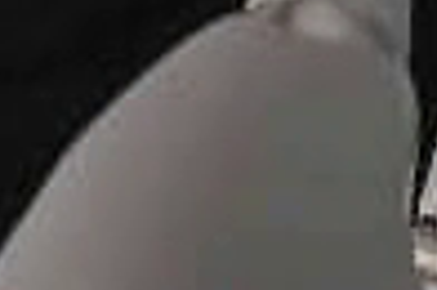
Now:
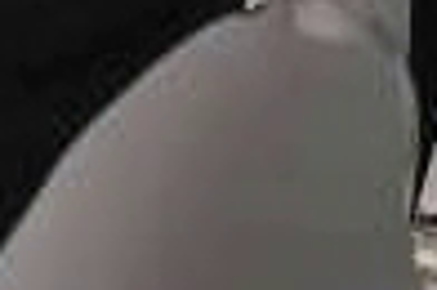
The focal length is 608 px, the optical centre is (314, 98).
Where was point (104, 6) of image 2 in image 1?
[103, 1]
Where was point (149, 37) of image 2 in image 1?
[148, 33]
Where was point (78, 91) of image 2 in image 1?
[76, 87]
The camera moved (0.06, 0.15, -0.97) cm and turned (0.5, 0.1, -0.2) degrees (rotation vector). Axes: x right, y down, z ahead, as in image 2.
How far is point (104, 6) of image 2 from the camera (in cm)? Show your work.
Same point in image 1: (103, 1)
Lens distortion: too large to triangulate
Depth ≈ 88.9 cm
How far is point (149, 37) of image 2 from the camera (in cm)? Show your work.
Same point in image 1: (148, 33)
Lens distortion: too large to triangulate
Depth ≈ 82.6 cm
